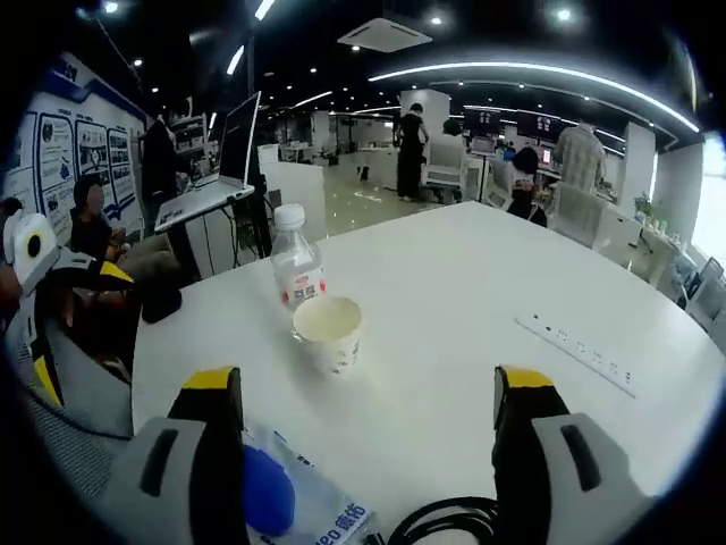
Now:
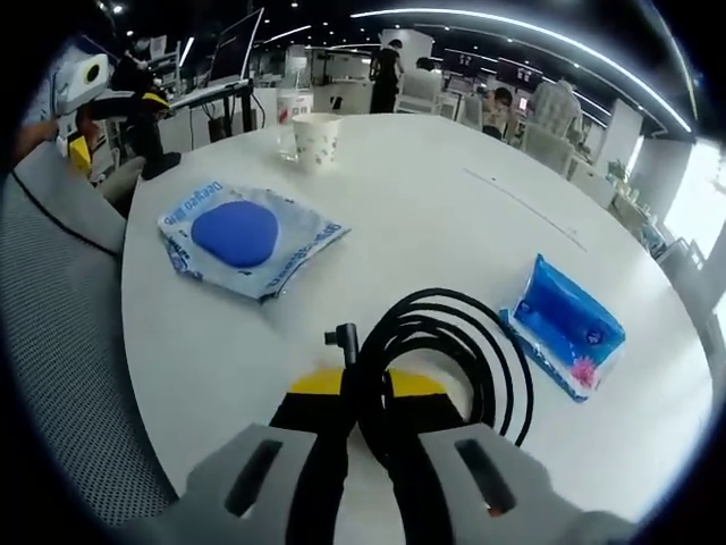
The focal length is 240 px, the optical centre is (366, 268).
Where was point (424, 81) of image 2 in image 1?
[450, 147]
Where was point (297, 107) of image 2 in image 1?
[301, 289]
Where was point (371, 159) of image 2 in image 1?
[404, 338]
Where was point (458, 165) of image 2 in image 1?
[508, 316]
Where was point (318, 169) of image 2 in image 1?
[337, 377]
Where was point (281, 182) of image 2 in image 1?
[293, 397]
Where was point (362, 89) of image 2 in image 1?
[387, 157]
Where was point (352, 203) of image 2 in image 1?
[379, 449]
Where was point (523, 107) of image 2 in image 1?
[547, 160]
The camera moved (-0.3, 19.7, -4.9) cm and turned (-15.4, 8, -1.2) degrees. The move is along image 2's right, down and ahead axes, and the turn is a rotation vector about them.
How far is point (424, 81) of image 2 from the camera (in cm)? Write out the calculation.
Same point in image 1: (450, 147)
Lens distortion: too large to triangulate
Estimated depth ≈ 215.5 cm
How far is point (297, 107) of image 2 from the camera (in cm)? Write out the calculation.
Same point in image 1: (301, 289)
Lens distortion: too large to triangulate
Estimated depth ≈ 29.2 cm
